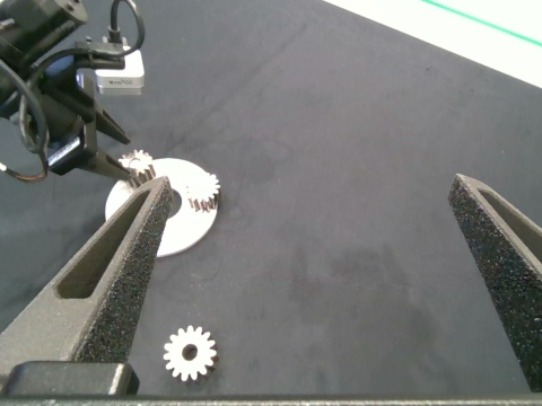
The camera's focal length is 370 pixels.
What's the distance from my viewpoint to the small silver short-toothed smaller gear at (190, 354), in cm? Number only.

37.0

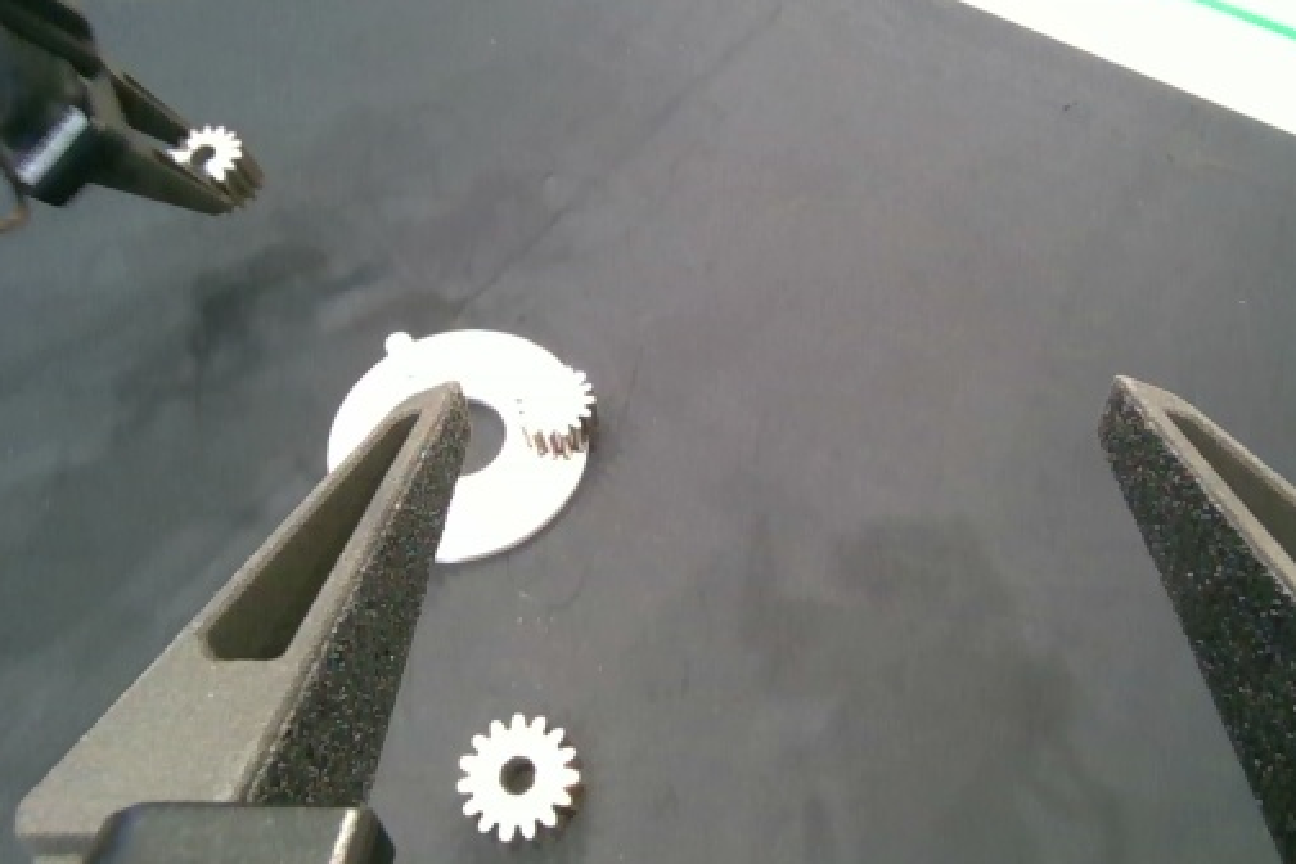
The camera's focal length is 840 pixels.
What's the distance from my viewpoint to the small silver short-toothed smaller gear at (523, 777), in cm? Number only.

36.8

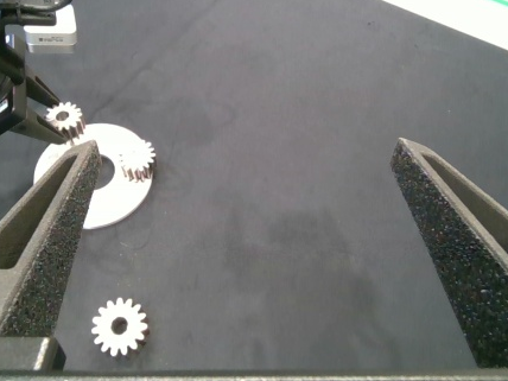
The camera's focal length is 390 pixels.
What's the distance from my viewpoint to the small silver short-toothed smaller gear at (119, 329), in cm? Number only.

36.8

